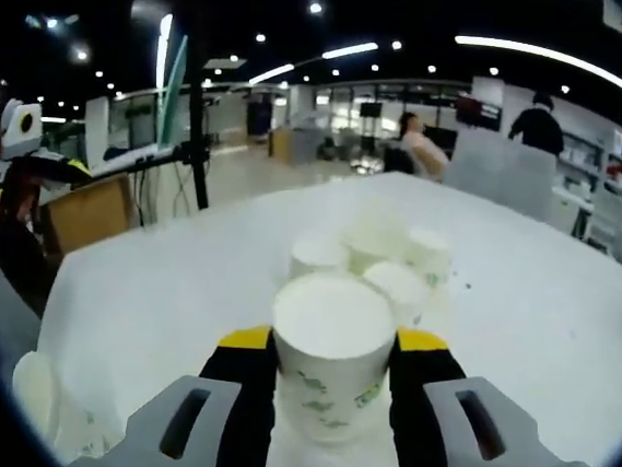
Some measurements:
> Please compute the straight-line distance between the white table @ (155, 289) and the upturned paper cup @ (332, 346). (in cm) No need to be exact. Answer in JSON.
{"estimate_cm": 28}
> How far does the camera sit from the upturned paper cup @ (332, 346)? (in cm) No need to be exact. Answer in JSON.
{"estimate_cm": 8}
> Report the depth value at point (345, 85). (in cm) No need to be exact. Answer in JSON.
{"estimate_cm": 482}
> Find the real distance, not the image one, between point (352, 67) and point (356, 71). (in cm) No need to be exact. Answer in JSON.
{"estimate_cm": 16}
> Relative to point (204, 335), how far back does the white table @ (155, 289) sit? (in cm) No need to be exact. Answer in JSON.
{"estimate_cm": 5}
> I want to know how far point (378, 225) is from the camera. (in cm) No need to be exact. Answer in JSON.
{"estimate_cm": 25}
